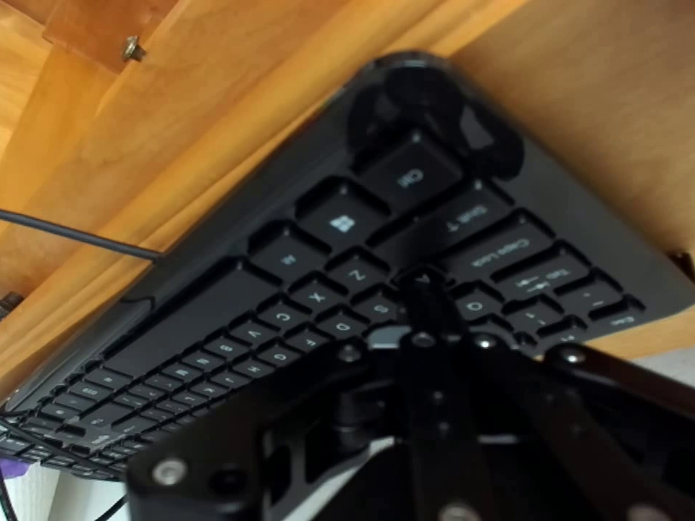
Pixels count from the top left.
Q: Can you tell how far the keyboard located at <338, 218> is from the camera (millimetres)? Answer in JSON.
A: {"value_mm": 138}
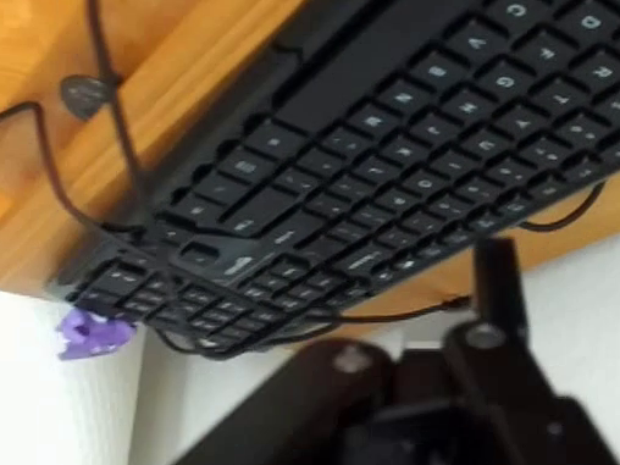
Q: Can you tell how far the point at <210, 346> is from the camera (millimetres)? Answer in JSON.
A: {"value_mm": 547}
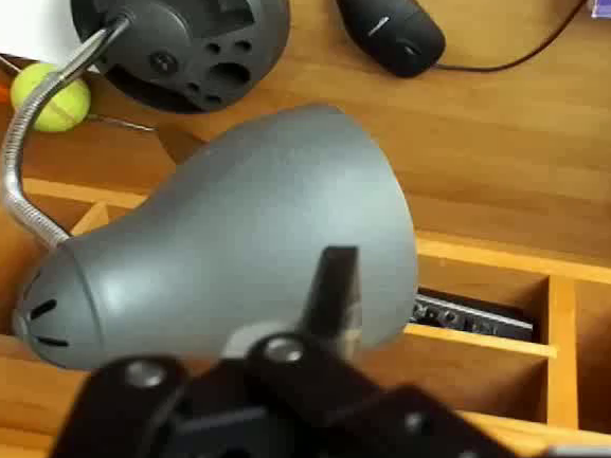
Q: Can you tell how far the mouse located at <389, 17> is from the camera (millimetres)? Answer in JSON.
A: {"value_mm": 607}
